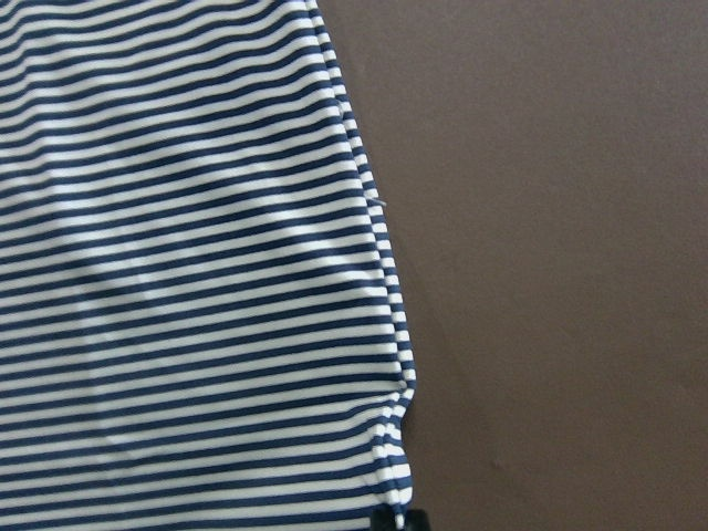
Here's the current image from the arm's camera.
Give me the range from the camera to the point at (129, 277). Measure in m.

0.188 m

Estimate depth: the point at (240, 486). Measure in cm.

17.7 cm

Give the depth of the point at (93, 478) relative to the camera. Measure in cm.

18.5 cm

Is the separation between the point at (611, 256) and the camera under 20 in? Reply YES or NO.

YES

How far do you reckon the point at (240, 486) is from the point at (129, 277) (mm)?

85 mm

